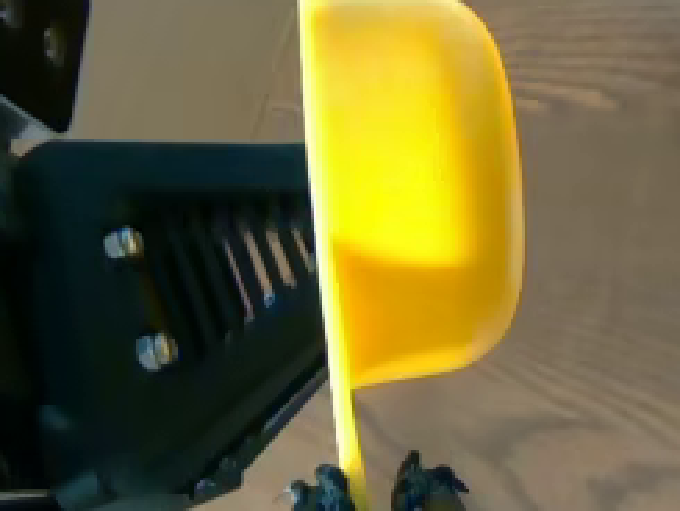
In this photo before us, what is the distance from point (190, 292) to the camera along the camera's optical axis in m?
0.162

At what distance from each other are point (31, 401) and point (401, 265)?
0.258ft

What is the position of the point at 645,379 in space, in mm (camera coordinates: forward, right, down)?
(465, 158, 64)

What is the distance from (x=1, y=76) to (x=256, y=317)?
77mm

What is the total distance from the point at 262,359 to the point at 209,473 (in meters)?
0.027

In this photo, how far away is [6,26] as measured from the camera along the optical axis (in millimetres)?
189

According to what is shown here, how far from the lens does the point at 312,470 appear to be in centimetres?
69.4

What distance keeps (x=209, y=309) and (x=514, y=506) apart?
1.298ft

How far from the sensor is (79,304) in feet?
0.504

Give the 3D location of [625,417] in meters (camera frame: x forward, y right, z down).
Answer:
(0.469, 0.149, 0.085)

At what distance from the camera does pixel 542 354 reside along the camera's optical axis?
531mm

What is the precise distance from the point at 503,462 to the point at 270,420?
38.9 centimetres

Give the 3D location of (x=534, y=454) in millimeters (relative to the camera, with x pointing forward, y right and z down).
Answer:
(515, 111, 113)

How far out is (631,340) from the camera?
0.482 meters

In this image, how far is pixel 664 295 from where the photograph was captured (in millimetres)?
471

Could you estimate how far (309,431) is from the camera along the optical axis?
0.714 m

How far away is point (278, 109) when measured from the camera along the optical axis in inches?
37.32

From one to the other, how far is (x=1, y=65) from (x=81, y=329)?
0.222 feet
